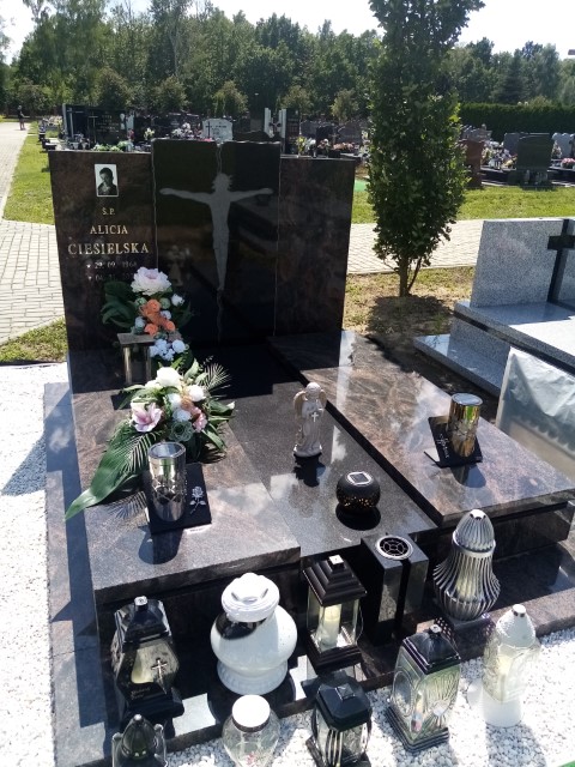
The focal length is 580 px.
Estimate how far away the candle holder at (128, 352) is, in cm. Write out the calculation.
Endpoints: (130, 332), (130, 385)
True span ~ 22.9 cm
Span in the image = 385 - 332 = 53 px
Depth = focal length * true span / span in the image = 580 * 22.9 / 53 = 250.6 cm
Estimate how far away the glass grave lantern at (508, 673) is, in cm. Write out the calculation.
Endpoints: (520, 605), (489, 725)
True span ~ 32.9 cm
Span in the image = sqrt((520 - 489)**2 + (725 - 605)**2) = 124 px
Depth = focal length * true span / span in the image = 580 * 32.9 / 124 = 153.9 cm
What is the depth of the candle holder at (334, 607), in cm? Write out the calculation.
Endpoints: (334, 554), (339, 669)
True span ~ 29.8 cm
Span in the image = sqrt((339 - 334)**2 + (669 - 554)**2) = 115 px
Depth = focal length * true span / span in the image = 580 * 29.8 / 115 = 150.3 cm
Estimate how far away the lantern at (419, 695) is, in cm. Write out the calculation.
Endpoints: (436, 622), (413, 752)
True span ~ 33.9 cm
Span in the image = sqrt((436 - 413)**2 + (752 - 622)**2) = 132 px
Depth = focal length * true span / span in the image = 580 * 33.9 / 132 = 149.0 cm
